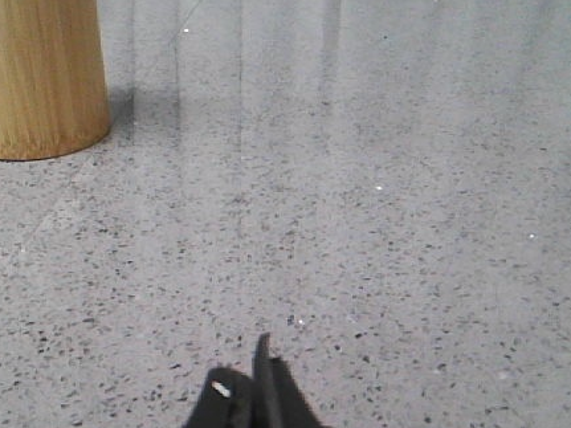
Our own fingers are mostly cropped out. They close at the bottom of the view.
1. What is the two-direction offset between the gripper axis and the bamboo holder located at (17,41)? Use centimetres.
10.6 left / 4.9 up
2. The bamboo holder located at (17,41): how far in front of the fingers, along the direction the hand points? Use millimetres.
219
